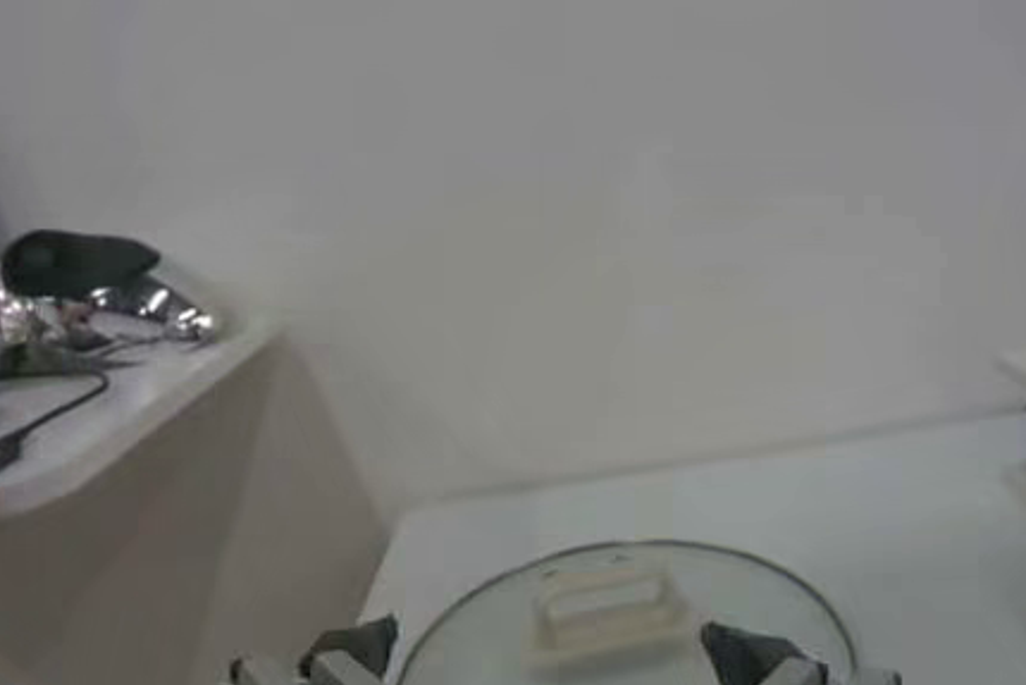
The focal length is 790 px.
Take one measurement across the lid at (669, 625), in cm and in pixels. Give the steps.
Real size ~ 27.1 cm
Edge pixels: (438, 622), (844, 628)
Size in pixels = sqrt((844 - 438)**2 + (628 - 622)**2) = 406 px
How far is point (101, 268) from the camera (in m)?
0.616
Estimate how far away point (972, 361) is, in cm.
67.5
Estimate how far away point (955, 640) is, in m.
0.452
